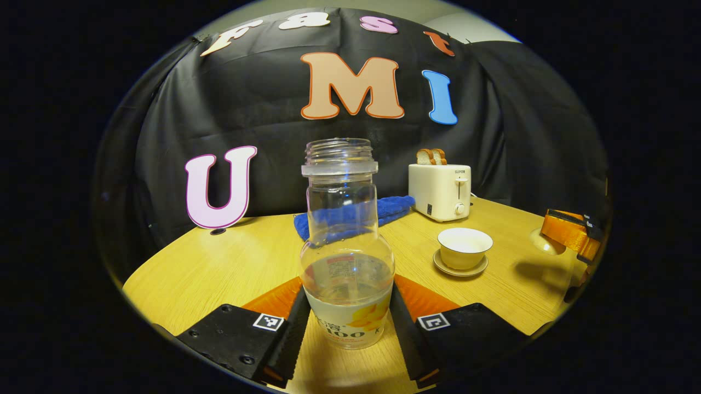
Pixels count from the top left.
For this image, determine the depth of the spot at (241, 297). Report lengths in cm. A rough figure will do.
About 17 centimetres.
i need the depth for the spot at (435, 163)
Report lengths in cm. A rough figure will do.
About 46 centimetres.
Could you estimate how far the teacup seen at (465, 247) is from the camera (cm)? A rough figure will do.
About 20 centimetres.
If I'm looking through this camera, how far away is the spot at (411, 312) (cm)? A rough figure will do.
About 8 centimetres.
